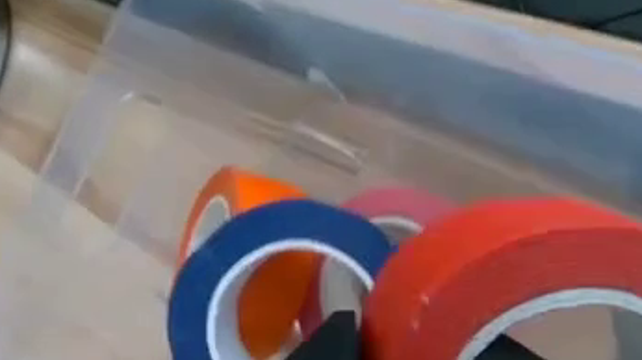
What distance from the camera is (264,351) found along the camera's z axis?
165 millimetres

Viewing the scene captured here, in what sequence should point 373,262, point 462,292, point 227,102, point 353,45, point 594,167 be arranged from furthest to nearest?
point 227,102 > point 353,45 > point 594,167 > point 373,262 > point 462,292

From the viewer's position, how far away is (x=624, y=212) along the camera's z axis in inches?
6.52

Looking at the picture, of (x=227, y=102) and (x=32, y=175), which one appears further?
(x=32, y=175)

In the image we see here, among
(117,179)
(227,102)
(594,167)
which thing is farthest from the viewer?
(117,179)

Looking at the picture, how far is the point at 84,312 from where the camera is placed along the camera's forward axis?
0.271 meters

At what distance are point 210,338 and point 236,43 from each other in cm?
13.9

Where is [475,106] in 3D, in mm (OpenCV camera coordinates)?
(47, -22, 183)

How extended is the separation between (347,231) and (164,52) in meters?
0.186

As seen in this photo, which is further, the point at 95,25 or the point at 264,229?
the point at 95,25

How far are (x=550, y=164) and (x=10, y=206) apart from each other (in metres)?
0.274

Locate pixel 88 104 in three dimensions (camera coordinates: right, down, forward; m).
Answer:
(-0.117, -0.037, 0.311)

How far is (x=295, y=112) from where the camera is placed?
0.789ft

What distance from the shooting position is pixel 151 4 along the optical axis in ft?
0.593

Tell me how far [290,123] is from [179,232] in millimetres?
67

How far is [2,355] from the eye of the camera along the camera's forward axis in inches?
11.48

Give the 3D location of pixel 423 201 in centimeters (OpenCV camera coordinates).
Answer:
(3.0, 0.6, 17.2)

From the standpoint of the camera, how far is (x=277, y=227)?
5.64 inches

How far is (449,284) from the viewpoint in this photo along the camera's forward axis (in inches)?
3.25

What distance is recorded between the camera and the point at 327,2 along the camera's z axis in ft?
0.512

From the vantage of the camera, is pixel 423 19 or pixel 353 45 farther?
pixel 353 45

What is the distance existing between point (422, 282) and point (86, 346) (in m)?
0.222

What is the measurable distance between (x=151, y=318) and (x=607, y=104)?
0.191 meters
